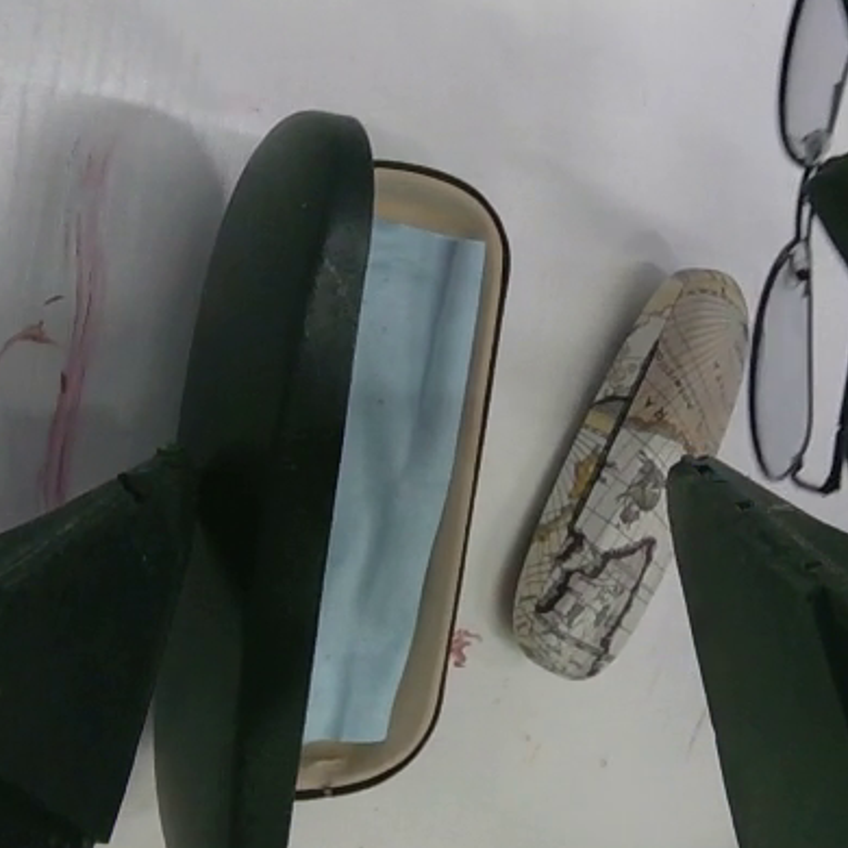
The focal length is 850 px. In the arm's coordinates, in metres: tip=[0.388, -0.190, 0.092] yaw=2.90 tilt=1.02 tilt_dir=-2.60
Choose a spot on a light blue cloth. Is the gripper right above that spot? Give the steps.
Light blue cloth: pixel (425, 281)
Where the gripper would land: (202, 403)
Error right in the image ≈ 0.048 m
Error up in the image ≈ 0.025 m
Image right, in the arm's axes = (cos(yaw), sin(yaw)) = (cos(2.90), sin(2.90)) = (-0.971, 0.239)
Image up, in the arm's axes = (-sin(yaw), cos(yaw)) = (-0.239, -0.971)
Move = error right × image right + error up × image up = 0.048 × (-0.971, 0.239) + 0.025 × (-0.239, -0.971) = (-0.053, -0.013) m
New position = tip + move = (0.388, -0.190) + (-0.053, -0.013) = (0.335, -0.203) m
Distance to move = √((-0.053)² + (-0.013)²) = 0.055 m
Lined up (within 0.02 m)? 0.055 ≥ 0.02, so no
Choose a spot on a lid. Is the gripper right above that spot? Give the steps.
Lid: pixel (264, 412)
Where the gripper would land: (202, 403)
Error right in the image ≈ -0.025 m (as if seen from straight overhead; perspective puts the point's pixel right of the landing spot)
Error up in the image ≈ 0.014 m
Image right, in the arm's axes = (cos(yaw), sin(yaw)) = (cos(2.90), sin(2.90)) = (-0.971, 0.239)
Image up, in the arm's axes = (-sin(yaw), cos(yaw)) = (-0.239, -0.971)
Move = error right × image right + error up × image up = -0.025 × (-0.971, 0.239) + 0.014 × (-0.239, -0.971) = (0.021, -0.020) m
New position = tip + move = (0.388, -0.190) + (0.021, -0.020) = (0.409, -0.210) m
Distance to move = √(0.021² + (-0.020)²) = 0.029 m
Lined up (within 0.02 m)? 0.029 ≥ 0.02, so no
